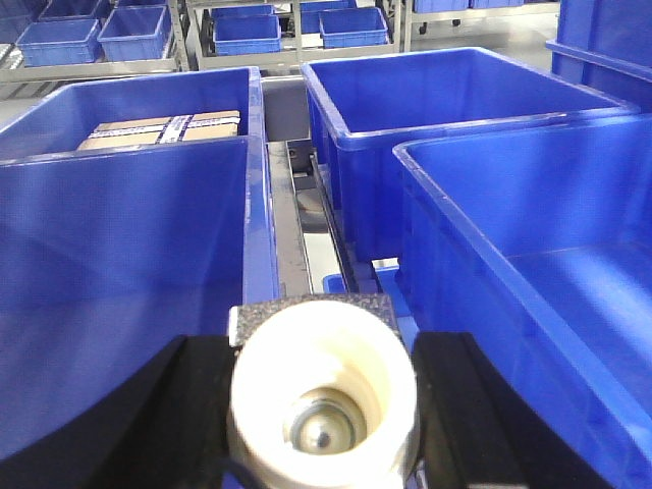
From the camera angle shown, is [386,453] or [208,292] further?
[208,292]

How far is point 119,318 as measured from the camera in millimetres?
540

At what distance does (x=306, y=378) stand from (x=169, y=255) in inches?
18.95

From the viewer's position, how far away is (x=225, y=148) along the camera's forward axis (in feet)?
1.654

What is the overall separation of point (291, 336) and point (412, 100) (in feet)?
3.071

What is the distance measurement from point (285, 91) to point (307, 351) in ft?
3.022

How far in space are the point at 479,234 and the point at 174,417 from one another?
0.301 m

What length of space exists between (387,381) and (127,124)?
0.894m

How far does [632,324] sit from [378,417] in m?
0.505

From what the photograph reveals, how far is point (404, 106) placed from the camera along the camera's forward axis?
98.1 centimetres

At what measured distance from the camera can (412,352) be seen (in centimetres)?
10.1

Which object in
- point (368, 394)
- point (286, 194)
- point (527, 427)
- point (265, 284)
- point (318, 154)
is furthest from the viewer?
point (318, 154)

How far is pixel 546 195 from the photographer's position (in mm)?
572

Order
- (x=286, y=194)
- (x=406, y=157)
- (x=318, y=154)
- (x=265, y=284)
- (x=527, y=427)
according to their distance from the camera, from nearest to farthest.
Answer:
(x=527, y=427) → (x=265, y=284) → (x=406, y=157) → (x=286, y=194) → (x=318, y=154)

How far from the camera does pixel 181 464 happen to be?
77 millimetres

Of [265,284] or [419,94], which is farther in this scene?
[419,94]

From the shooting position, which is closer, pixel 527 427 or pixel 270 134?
pixel 527 427

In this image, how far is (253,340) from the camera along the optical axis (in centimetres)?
10.2

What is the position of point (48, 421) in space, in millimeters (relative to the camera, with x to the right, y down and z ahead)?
(-225, 169, 426)

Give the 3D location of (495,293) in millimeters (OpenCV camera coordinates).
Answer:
(117, 46, 323)

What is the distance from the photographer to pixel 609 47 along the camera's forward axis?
0.785 m

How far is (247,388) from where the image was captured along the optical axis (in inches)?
3.71

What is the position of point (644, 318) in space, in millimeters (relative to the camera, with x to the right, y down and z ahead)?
(329, 96, 500)
